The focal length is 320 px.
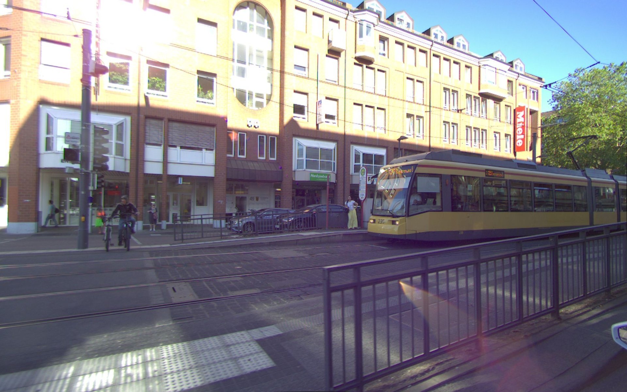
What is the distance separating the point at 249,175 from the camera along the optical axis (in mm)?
22515

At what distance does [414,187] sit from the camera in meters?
11.9

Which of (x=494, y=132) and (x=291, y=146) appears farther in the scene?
(x=494, y=132)

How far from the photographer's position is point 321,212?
14664 mm

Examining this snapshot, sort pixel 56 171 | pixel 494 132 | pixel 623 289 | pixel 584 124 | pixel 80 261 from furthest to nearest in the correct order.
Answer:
1. pixel 584 124
2. pixel 494 132
3. pixel 56 171
4. pixel 80 261
5. pixel 623 289

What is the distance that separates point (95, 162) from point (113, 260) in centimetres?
347

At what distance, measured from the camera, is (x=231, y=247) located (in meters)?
10.4

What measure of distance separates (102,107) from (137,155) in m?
2.99

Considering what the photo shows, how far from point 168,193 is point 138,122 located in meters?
5.76

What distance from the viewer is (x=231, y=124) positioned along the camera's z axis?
74.6 feet

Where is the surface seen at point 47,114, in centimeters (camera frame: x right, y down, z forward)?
(-1503, -454, 1801)

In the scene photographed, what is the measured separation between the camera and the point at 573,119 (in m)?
44.6

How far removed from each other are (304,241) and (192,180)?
15.4 m

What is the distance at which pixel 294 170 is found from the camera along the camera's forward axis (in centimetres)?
2399

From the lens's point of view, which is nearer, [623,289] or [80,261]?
[623,289]

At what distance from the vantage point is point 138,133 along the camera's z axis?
1897 centimetres

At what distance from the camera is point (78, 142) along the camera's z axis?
10.0 meters

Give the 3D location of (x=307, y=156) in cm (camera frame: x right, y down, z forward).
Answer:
(-66, -303, 2416)

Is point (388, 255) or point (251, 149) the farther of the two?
point (251, 149)

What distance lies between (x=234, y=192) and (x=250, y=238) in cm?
1779

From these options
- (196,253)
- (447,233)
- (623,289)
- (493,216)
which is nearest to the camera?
(623,289)

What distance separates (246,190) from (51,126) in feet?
42.8

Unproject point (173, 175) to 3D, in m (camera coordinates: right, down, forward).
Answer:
(-10.13, -1.54, 22.85)
